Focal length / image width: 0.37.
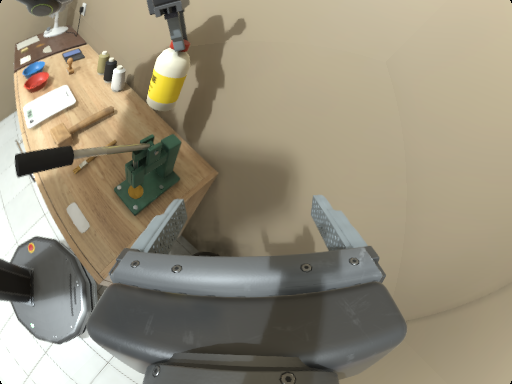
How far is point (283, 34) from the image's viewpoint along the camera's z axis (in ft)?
1.005

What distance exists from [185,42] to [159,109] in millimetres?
165

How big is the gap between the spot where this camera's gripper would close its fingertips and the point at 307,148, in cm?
33.2

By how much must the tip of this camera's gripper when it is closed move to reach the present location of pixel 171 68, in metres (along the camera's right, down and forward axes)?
(-0.161, -0.259, 0.137)

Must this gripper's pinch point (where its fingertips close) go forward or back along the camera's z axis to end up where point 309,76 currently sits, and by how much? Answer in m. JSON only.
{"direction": "forward", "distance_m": 0.179}

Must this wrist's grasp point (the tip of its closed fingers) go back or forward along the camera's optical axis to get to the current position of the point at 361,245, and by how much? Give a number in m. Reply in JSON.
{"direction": "back", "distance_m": 0.070}

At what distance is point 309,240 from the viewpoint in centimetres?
62.2

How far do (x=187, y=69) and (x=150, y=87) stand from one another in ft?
0.309

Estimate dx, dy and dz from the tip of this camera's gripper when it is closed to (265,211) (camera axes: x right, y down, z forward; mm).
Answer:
(39, 52, 480)

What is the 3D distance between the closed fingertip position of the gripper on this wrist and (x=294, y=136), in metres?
0.331

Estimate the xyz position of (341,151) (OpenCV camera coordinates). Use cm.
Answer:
(19.7, -9.3, 40.5)

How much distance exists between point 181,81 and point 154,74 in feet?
0.208

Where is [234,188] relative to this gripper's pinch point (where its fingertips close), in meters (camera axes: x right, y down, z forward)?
(-0.067, -0.025, 0.488)

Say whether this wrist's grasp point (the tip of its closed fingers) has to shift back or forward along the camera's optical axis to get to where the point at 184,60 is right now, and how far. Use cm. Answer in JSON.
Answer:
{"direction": "forward", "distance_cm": 14.3}

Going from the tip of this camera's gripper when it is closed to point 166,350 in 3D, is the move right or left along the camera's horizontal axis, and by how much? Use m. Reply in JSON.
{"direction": "left", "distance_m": 0.018}

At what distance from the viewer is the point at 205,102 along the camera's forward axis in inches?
19.76

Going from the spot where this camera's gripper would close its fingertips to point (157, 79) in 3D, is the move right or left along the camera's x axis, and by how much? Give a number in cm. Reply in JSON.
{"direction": "left", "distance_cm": 19.9}

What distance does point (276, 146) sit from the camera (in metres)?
0.482

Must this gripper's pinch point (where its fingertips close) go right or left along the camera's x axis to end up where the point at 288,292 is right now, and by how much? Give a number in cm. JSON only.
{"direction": "right", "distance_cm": 1.8}

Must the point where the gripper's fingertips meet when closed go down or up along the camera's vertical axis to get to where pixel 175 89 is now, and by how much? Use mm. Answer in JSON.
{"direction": "up", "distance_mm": 237}
